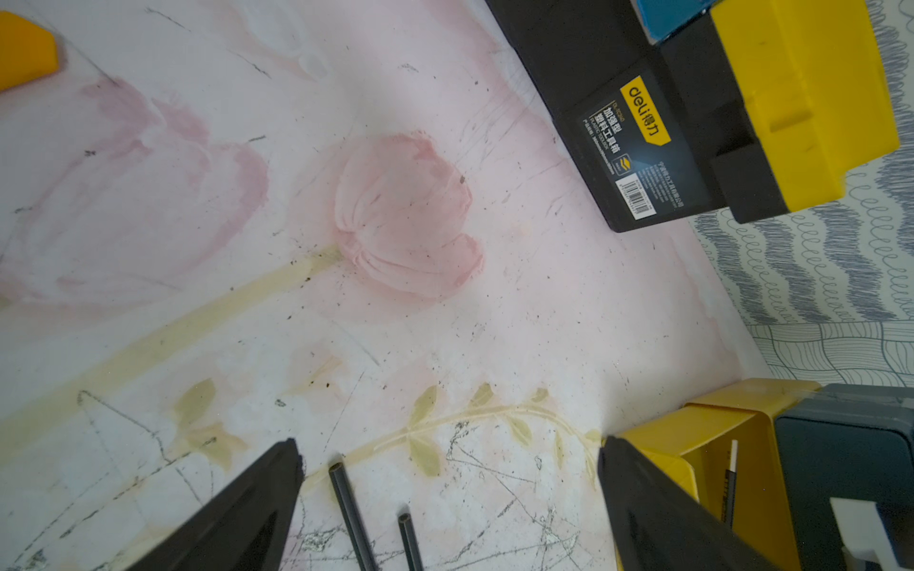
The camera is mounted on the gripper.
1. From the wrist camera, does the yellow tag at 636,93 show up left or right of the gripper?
Right, no doubt.
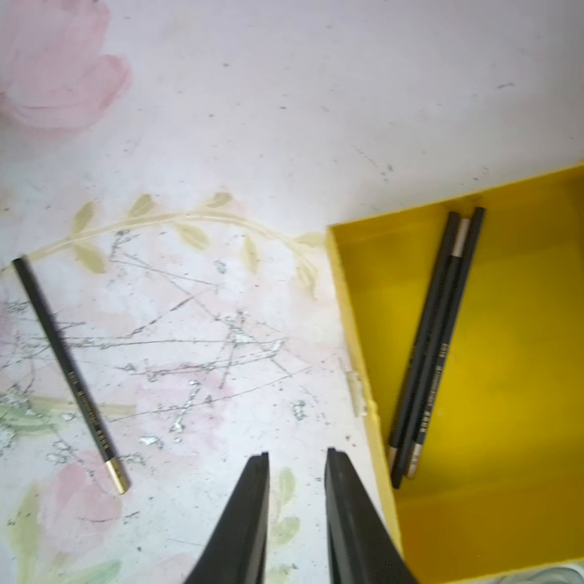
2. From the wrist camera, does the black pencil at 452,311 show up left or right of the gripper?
Right, no doubt.
